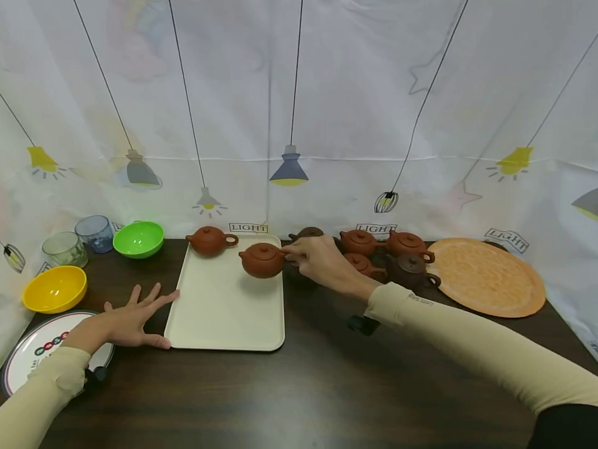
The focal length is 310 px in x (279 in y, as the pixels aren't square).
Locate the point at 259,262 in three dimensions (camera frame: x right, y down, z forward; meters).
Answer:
(-0.073, 0.076, 0.551)

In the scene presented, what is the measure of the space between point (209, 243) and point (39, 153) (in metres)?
0.390

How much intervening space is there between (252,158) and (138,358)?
449mm

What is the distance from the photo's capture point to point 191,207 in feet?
2.181

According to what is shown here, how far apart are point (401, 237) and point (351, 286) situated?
0.927 ft

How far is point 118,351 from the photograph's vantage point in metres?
0.512

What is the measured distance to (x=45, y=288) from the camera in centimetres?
56.1

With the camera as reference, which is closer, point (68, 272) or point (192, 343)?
point (192, 343)

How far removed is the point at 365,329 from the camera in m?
0.466

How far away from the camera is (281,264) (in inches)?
22.11

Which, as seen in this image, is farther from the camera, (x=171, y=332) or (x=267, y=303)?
(x=267, y=303)

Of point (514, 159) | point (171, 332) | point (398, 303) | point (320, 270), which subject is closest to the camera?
point (398, 303)

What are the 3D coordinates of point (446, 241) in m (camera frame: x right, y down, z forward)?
(0.331, 0.043, 0.757)

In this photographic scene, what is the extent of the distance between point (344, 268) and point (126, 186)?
49.4cm

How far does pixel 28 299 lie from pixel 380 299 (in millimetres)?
652

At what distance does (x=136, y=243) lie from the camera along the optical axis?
683 mm

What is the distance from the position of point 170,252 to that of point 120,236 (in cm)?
12.8

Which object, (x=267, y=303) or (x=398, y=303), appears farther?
(x=267, y=303)

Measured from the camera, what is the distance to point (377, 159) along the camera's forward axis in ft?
1.923

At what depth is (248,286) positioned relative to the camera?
631mm

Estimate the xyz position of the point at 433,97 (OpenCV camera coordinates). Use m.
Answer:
(0.204, -0.217, 0.511)

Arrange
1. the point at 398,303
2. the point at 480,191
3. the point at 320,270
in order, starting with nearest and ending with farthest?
the point at 398,303
the point at 320,270
the point at 480,191

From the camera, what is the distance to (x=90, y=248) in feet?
2.278
